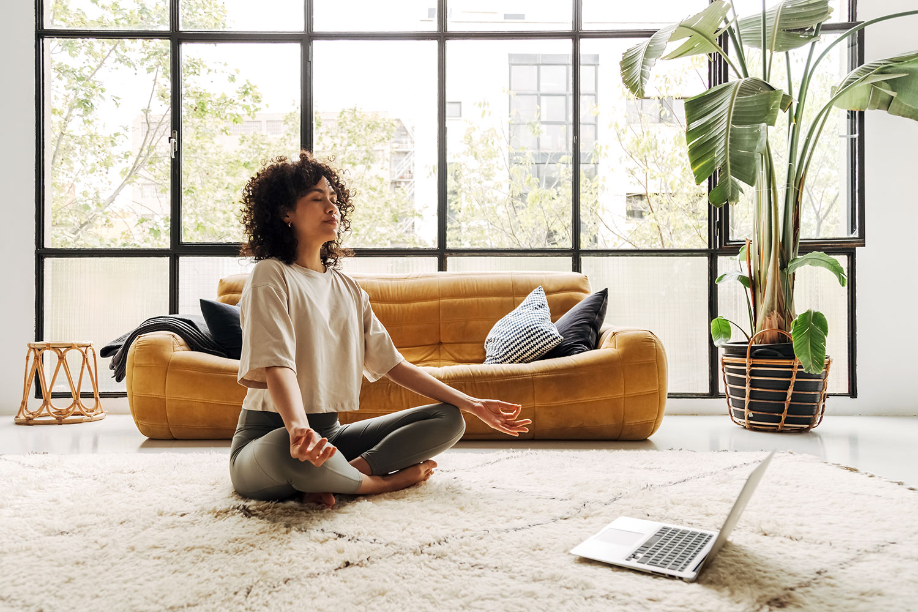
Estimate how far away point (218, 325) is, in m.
3.211
